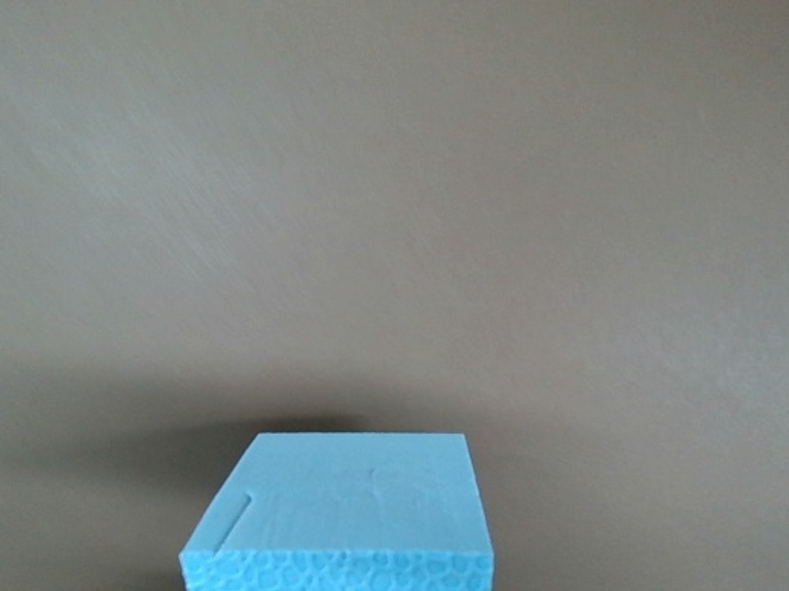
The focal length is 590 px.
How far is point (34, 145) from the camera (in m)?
0.163
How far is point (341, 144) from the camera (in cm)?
17.8
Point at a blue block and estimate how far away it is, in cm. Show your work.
Pixel: (336, 561)
Endpoints: (186, 583), (490, 583)
Size in the image = 490 − 186 = 304 px
True size ≈ 6.5 cm
Distance = focal length × true size ÷ size in the image = 590 × 6.5 ÷ 304 = 12.6 cm
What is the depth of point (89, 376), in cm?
17.4
